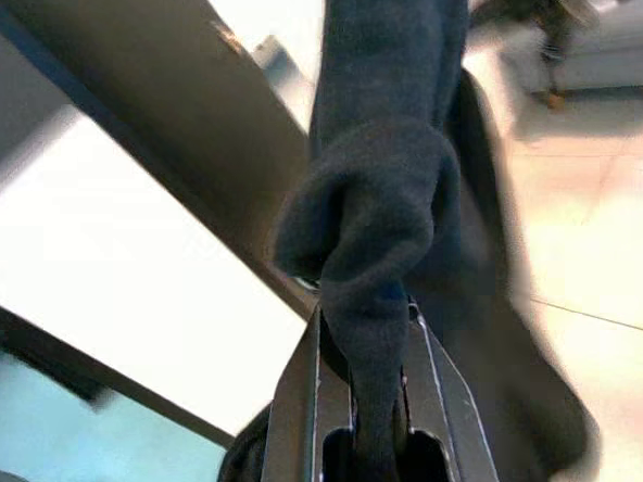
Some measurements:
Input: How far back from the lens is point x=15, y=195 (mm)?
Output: 709
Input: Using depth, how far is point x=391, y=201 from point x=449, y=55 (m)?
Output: 0.063
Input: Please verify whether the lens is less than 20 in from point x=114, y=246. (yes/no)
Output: No
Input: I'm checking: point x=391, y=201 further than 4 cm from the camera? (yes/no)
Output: Yes
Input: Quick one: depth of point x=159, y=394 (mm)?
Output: 887
